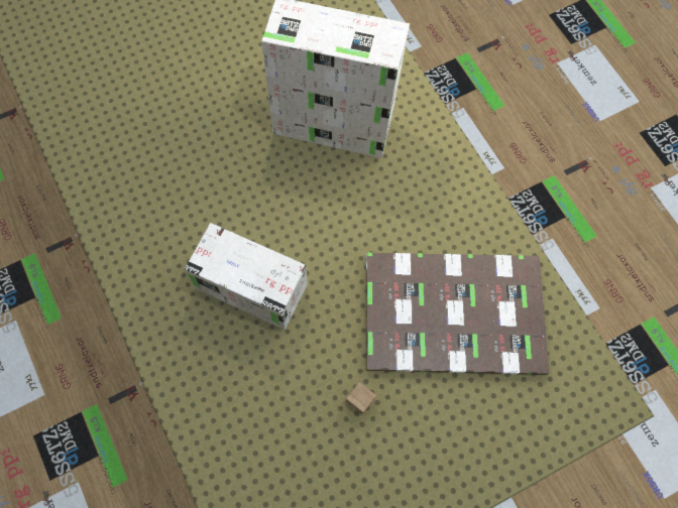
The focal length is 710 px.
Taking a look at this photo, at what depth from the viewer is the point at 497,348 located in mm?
855

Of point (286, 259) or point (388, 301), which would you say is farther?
point (388, 301)

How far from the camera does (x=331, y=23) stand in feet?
2.538

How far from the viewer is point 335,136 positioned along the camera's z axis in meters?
0.922

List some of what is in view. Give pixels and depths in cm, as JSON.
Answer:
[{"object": "book", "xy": [455, 313], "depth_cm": 86.8}, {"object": "box", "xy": [332, 75], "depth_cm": 79.4}, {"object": "cube", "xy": [360, 398], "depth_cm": 81.8}]

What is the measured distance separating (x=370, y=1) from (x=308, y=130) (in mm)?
246

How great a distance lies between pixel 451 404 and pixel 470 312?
0.112 metres

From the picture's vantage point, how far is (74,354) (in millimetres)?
1523

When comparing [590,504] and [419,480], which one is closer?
[419,480]

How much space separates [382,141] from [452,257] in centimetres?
17.0

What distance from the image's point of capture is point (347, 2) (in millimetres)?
1031

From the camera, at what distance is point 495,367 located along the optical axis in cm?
84.7

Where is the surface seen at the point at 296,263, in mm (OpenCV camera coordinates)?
(-49, 11, 814)

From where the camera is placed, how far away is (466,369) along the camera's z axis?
0.846 meters

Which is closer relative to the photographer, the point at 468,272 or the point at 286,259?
the point at 286,259

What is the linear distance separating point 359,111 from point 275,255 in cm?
20.0

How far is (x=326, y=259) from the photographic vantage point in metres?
0.899

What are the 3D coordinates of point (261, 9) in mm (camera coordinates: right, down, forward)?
(-111, -352, 1024)
